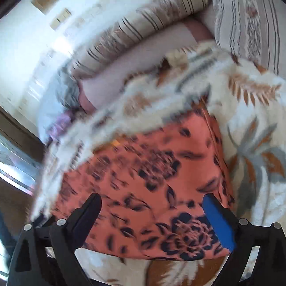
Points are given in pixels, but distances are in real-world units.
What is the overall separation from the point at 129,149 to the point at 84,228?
0.223m

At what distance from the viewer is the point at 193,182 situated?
0.162 m

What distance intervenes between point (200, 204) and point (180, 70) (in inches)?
18.10

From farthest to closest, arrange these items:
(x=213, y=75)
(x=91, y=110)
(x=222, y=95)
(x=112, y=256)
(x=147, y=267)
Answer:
(x=91, y=110)
(x=213, y=75)
(x=222, y=95)
(x=112, y=256)
(x=147, y=267)

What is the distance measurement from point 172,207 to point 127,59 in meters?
0.605

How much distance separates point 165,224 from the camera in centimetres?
15.1

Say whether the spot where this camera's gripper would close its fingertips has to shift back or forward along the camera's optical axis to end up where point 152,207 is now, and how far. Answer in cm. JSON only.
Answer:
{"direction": "forward", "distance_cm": 5.1}

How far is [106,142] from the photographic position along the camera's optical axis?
1.330 feet

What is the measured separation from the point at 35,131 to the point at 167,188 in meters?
1.531

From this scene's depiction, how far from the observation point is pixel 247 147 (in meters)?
0.164

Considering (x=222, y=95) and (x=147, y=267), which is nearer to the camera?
(x=147, y=267)

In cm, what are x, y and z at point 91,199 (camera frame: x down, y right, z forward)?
(4.4, -4.2, 9.6)

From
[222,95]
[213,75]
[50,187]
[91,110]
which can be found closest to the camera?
[222,95]

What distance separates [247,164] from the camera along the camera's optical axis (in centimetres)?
15.1

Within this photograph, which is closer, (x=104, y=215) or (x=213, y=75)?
(x=104, y=215)

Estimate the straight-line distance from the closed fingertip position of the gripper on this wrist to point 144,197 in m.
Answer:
0.077

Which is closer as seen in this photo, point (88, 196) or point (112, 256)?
point (112, 256)

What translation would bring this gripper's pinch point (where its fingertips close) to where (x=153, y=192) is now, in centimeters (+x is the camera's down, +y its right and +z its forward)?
(2.6, 0.7, 6.4)

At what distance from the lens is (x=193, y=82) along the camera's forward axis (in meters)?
0.342

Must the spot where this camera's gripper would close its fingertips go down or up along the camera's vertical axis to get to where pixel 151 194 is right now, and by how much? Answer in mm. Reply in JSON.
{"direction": "down", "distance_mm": 28}

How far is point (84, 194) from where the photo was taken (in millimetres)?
290

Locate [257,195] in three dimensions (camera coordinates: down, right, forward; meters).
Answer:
(0.063, 0.146, 0.117)

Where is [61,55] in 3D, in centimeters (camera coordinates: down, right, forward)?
(-62.9, -58.3, 68.1)

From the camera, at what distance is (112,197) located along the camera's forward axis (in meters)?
0.233

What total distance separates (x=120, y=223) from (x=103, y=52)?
0.592 m

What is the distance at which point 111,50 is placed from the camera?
1.535 feet

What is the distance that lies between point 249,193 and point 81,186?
14.17 inches
